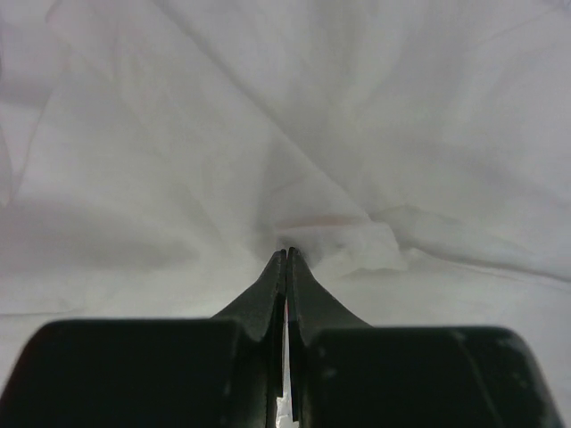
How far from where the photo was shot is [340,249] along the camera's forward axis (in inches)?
7.20

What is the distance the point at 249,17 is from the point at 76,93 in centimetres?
8.3

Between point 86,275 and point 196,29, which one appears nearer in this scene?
point 196,29

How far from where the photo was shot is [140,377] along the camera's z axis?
31 millimetres

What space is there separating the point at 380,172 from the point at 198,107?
0.301 ft

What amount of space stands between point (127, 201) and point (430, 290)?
6.61 inches

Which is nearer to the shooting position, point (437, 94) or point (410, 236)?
point (437, 94)

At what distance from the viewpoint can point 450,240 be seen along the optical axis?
7.35 inches

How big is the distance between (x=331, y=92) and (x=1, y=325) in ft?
0.70

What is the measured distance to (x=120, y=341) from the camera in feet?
0.11

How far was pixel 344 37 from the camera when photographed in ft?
0.50

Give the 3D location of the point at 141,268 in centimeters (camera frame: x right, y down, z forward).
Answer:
(-7.8, 2.8, 18.3)

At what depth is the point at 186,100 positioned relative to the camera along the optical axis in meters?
0.16

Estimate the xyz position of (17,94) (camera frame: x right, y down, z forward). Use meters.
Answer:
(-0.120, -0.053, 0.152)

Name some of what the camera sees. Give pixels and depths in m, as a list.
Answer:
- white t-shirt (357, 134): 0.166 m

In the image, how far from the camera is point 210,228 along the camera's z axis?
17.7cm

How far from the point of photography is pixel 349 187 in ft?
0.57

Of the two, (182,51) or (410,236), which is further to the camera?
(410,236)
